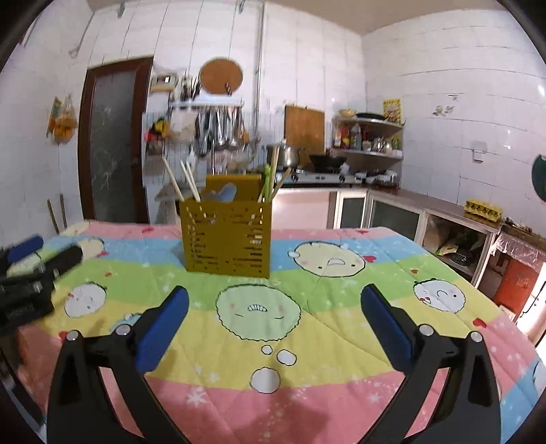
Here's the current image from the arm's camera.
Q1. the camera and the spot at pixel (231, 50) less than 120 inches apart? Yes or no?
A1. Yes

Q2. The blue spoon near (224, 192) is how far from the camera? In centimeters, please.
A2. 37.5 centimeters

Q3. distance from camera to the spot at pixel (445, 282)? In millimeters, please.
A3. 269 millimeters

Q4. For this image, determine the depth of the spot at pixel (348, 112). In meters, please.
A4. 1.739 meters

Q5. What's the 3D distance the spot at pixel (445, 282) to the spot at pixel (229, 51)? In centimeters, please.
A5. 201.7 centimeters

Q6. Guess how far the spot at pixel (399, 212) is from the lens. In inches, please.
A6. 51.4 inches

